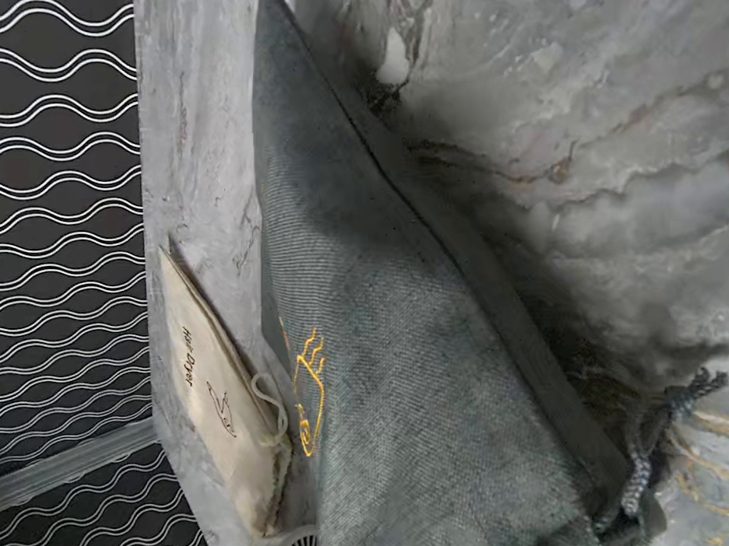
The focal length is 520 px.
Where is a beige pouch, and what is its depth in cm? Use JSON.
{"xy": [254, 411], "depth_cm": 44.1}
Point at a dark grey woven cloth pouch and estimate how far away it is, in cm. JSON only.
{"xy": [467, 465], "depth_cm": 15.9}
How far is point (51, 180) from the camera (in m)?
0.555
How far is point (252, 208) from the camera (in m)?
0.369
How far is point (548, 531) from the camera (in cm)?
14.6
